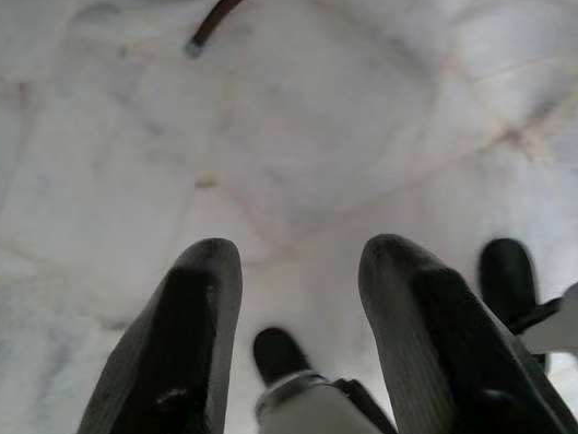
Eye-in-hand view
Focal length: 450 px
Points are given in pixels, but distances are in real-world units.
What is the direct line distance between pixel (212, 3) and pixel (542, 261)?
The direct distance between pixel (212, 3) and pixel (542, 261) works out to 670 mm.
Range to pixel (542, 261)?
Pixel (542, 261) has a depth from the camera of 636 mm.
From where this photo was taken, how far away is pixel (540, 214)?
In this image, the depth of pixel (540, 214) is roughly 645 mm.
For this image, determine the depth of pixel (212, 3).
Along the camera's viewing axis, pixel (212, 3) is 770 mm out.
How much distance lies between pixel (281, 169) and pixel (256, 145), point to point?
Taking depth into account, pixel (281, 169) and pixel (256, 145) are 56 mm apart.
